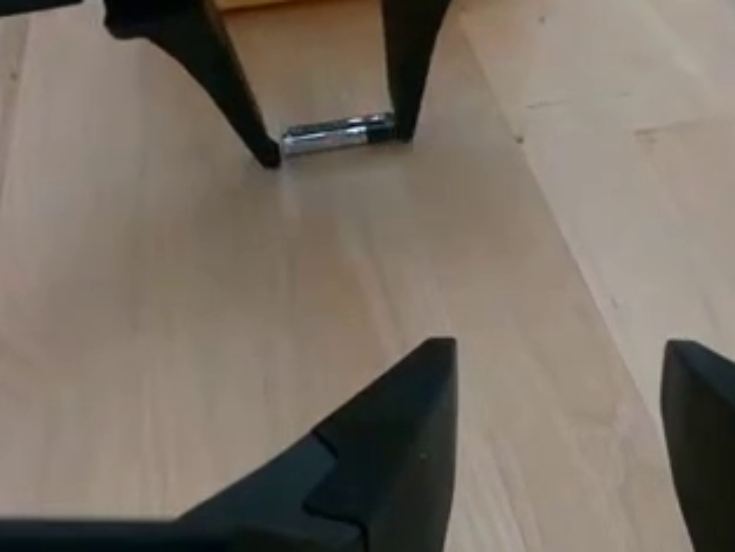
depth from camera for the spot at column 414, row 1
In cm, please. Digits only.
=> 24.8
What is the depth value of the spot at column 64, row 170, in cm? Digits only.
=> 29.4
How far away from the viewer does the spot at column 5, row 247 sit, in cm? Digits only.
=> 27.3
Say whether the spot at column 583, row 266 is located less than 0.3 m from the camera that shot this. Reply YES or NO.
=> YES
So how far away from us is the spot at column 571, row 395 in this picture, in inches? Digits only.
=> 8.6
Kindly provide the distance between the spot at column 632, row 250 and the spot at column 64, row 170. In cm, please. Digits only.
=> 20.5
